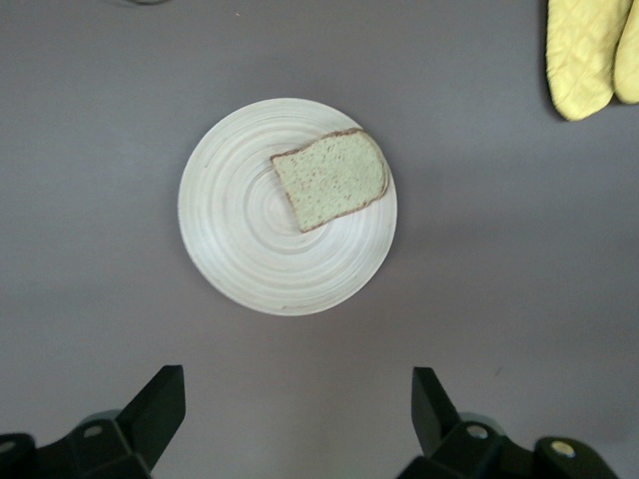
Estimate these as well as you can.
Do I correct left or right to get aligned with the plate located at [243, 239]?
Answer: left
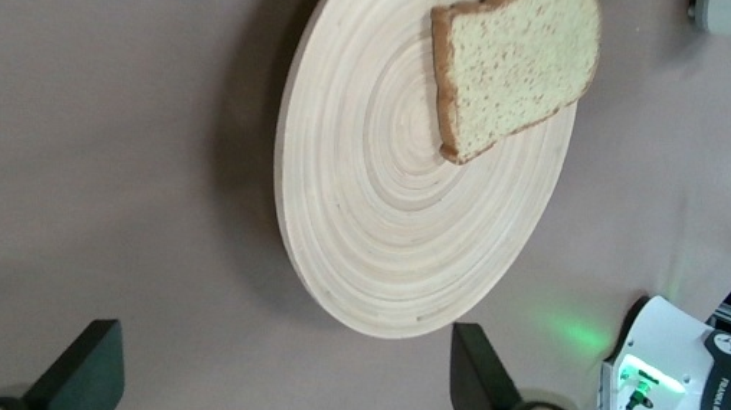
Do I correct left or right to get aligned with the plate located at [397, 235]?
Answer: right
